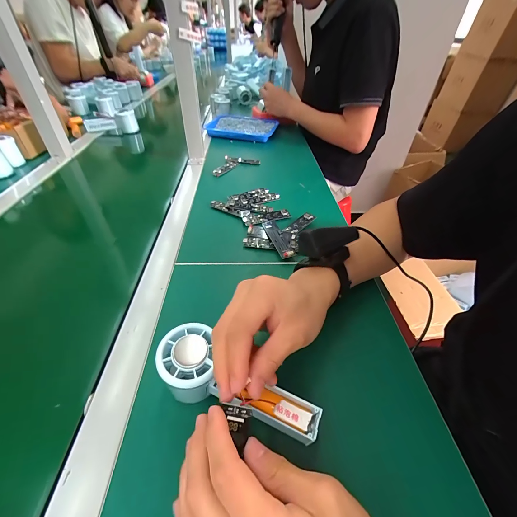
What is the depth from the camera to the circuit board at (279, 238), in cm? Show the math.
Opposite edges: (267, 221), (290, 257)
Actual size parallel to the image plane ≈ 7.2 cm
Size in pixels = √((290 - 267)² + (257 - 221)²) = 43 px
Focal length ≈ 260 px
Distance from the camera = focal length × actual size / size in pixels = 260 × 7.2 / 43 = 43.5 cm
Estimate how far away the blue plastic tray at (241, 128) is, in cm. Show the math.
Opposite edges: (206, 124), (274, 131)
Actual size parallel to the image plane ≈ 23.3 cm
Size in pixels = √((274 - 206)² + (131 - 124)²) = 68 px
Distance from the camera = focal length × actual size / size in pixels = 260 × 23.3 / 68 = 89.1 cm
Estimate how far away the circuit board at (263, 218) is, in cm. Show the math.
Opposite edges: (242, 220), (290, 214)
Actual size parallel to the image plane ≈ 9.0 cm
Size in pixels = √((290 - 242)² + (220 - 214)²) = 48 px
Distance from the camera = focal length × actual size / size in pixels = 260 × 9.0 / 48 = 48.8 cm
